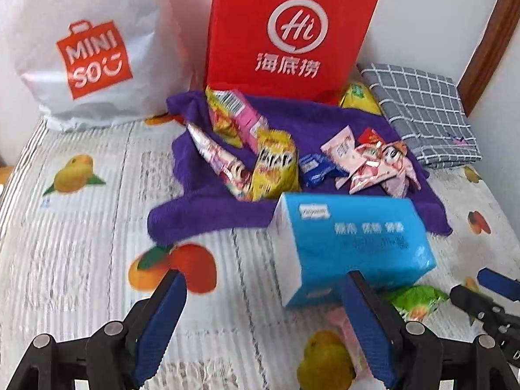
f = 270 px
To place the red paper bag at (291, 18) at the white MINISO bag at (93, 27), which direction across the image would it travel, left or right? Format: JSON Answer: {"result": "left"}
quick one: does the folded grey checked cloth at (422, 119) move right or left to get to the yellow packet at (273, 171)? Format: JSON Answer: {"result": "left"}
The spot occupied by the folded grey checked cloth at (422, 119) is where the small blue packet at (315, 169) needs to end up; what move in the camera's left/right, up/down and forward/back directions gets it there? In centimeters, please. Use signs: + is left and up and forward. Format: JSON Answer: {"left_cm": -26, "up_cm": 13, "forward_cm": 14}
Does the white MINISO bag at (93, 27) need to move down or up in the image so that it reaches the yellow packet at (273, 171)? Format: JSON Answer: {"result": "down"}
The green snack packet at (418, 299) is the destination. Which way should the purple towel at (202, 207) be pushed: left or right? Format: JSON Answer: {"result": "right"}
